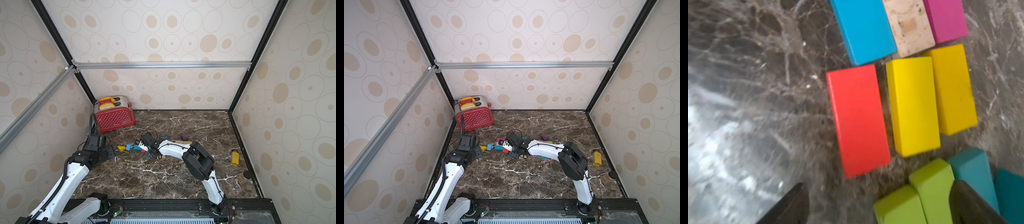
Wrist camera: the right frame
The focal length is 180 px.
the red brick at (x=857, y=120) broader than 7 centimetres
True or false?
False.
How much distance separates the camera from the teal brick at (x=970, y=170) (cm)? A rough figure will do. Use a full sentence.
The camera is separated from the teal brick at (x=970, y=170) by 14 centimetres.
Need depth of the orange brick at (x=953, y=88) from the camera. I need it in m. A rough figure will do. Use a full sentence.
From where the picture was taken, the orange brick at (x=953, y=88) is about 0.13 metres away.
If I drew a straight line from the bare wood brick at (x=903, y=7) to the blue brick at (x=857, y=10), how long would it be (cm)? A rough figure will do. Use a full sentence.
Measured point to point, the bare wood brick at (x=903, y=7) and the blue brick at (x=857, y=10) are 3 centimetres apart.
